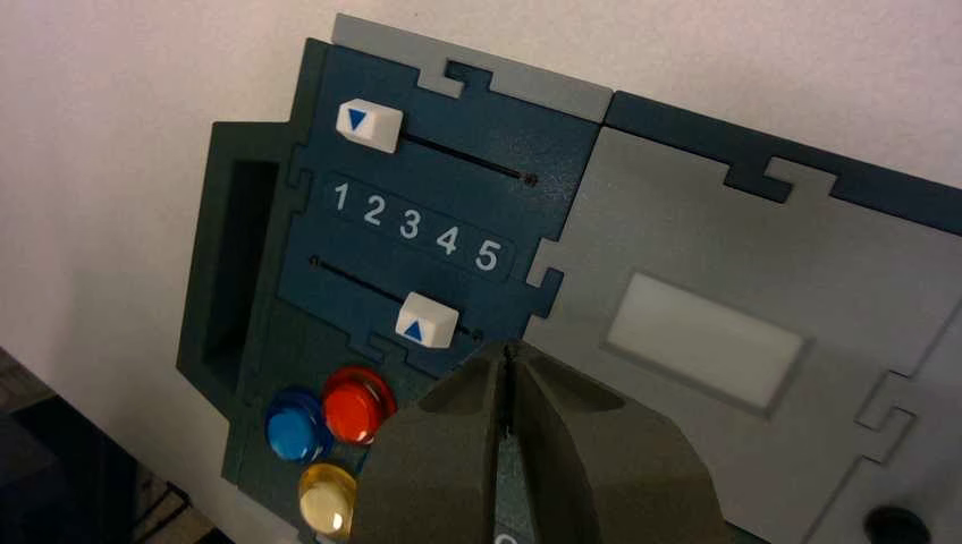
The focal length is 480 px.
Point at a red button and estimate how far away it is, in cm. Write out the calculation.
Pixel: (359, 397)
Endpoints: (332, 432), (377, 375)
Size in the image = sqrt((377 - 332)^2 + (432 - 375)^2) = 73 px
Actual size: about 2.8 cm
Distance = focal length * actual size / size in the image = 480 * 2.8 / 73 = 18.4 cm
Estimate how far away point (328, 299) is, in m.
0.184
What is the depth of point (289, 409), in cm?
19.3
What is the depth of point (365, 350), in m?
0.182
